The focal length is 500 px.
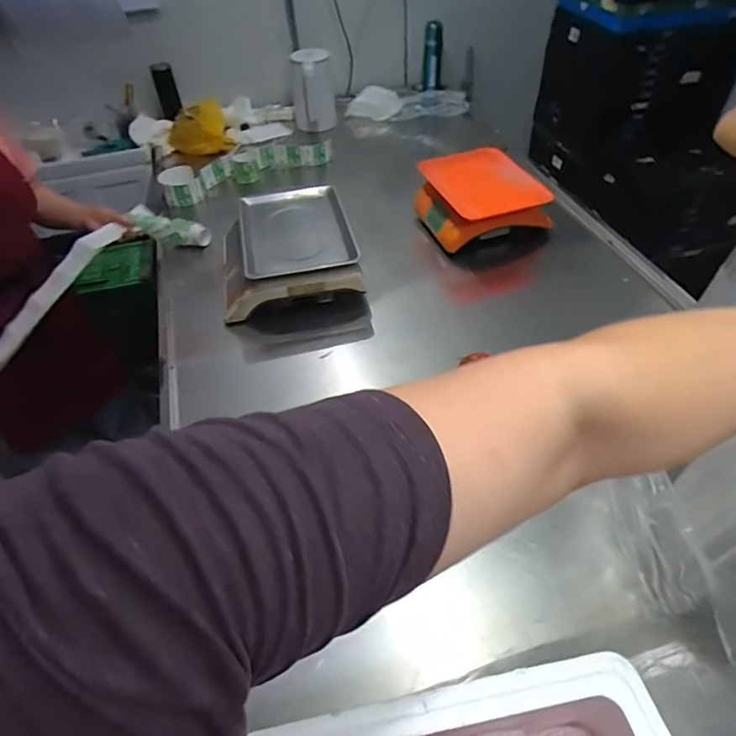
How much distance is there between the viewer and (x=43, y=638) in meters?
0.14

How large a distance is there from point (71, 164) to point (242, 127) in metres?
0.51

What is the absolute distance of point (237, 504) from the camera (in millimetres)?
183

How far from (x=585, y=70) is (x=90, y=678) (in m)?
2.12

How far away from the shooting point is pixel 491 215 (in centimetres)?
111.7

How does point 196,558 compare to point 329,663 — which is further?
point 329,663

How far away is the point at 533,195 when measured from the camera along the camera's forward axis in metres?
1.11

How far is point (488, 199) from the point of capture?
3.678 feet

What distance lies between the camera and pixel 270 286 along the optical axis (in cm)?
101.0

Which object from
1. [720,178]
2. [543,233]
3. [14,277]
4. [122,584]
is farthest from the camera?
[720,178]

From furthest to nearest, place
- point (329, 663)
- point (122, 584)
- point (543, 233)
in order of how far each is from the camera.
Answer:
point (543, 233) > point (329, 663) > point (122, 584)

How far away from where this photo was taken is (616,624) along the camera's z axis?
27.40 inches

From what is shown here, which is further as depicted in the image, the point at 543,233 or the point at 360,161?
the point at 360,161

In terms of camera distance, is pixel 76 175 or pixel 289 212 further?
pixel 76 175

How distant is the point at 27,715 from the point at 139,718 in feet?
0.10

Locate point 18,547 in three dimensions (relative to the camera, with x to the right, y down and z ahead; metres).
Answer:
(-0.107, 0.055, 0.153)

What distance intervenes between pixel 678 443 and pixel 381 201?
5.543 feet

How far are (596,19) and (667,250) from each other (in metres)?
0.81

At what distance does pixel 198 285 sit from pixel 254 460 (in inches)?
50.03

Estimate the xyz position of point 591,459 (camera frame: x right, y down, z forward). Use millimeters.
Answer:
(122, 50, 272)

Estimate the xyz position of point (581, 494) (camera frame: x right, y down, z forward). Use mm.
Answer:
(350, 207, 819)

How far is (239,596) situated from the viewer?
0.563 ft

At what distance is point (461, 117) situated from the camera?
1.55 meters
